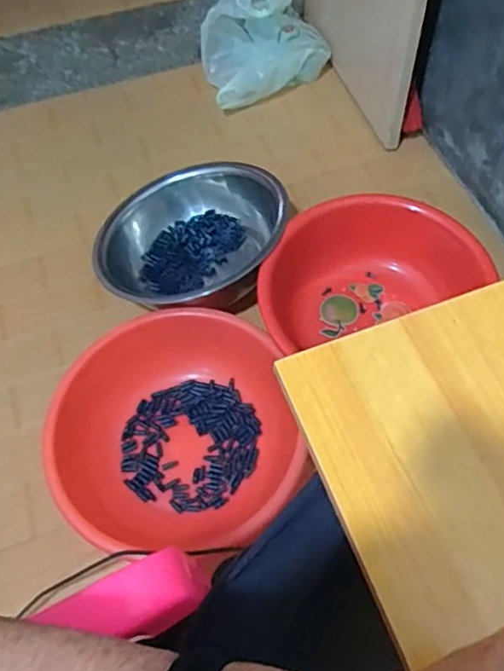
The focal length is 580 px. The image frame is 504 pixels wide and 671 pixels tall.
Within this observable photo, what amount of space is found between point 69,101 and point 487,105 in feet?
2.870

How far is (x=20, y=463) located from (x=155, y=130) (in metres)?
0.727

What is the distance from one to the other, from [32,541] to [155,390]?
0.870 feet

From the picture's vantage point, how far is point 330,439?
363 mm

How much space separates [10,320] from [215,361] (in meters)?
0.375

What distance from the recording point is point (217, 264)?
1.013m

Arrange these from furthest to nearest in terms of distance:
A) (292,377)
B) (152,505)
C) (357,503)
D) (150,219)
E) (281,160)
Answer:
(281,160), (150,219), (152,505), (292,377), (357,503)

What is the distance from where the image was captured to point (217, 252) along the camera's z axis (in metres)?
1.032

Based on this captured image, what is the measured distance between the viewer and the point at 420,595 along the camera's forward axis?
321 mm

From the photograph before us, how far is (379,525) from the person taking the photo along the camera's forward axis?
1.109 feet

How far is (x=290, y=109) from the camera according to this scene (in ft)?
4.122

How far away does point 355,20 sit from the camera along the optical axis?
1146mm

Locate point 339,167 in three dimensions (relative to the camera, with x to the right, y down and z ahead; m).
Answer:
(0.181, -0.346, 1.160)

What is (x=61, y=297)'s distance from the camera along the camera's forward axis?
3.342ft

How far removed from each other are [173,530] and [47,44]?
3.733ft

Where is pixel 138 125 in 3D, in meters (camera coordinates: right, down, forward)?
(-0.242, -0.450, 1.229)

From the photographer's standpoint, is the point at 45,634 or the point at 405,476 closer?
the point at 45,634

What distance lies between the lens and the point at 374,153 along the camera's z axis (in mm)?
1174

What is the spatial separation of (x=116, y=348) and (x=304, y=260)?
0.319 metres

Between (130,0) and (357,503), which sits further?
(130,0)

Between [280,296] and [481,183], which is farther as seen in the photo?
[481,183]

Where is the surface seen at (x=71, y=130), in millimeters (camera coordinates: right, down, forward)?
(-384, -437, 1231)

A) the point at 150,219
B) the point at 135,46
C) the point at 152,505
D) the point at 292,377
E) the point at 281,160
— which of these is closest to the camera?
the point at 292,377
